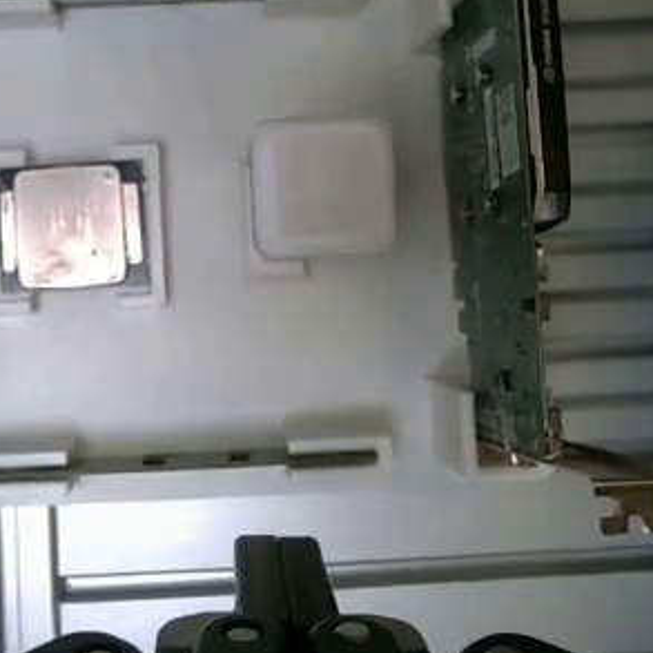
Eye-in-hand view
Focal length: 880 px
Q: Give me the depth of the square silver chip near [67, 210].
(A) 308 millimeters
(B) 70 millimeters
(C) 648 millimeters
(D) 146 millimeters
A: (A)
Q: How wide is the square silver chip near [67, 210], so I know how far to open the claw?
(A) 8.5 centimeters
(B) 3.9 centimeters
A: (B)
